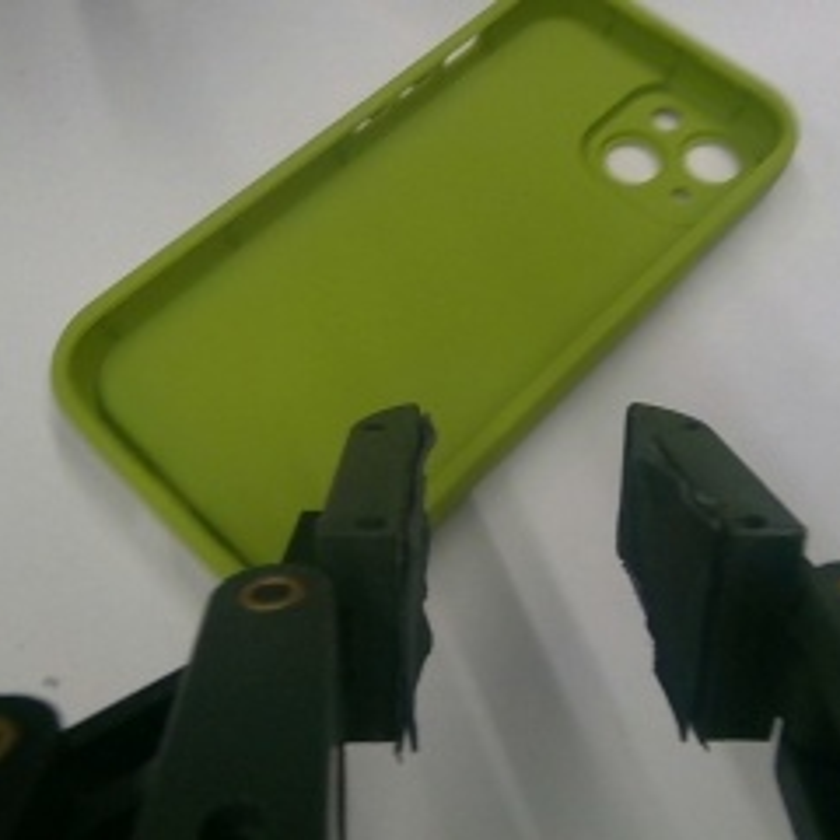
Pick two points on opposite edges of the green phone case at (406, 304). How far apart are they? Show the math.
Actual size ≈ 15.9 cm
Endpoints: (147, 497), (729, 65)
Size in pixels = √((729 − 147)² + (497 − 65)²) = 725 px
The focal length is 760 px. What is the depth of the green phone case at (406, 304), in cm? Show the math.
Distance from the camera = focal length × actual size ÷ size in pixels = 760 × 15.9 ÷ 725 = 16.7 cm
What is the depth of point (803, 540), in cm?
7.1
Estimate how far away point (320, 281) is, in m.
0.16
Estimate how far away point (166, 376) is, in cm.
15.3
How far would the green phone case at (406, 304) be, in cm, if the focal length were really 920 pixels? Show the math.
Distance from the camera = focal length × actual size ÷ size in pixels = 920 × 15.9 ÷ 725 = 20.2 cm
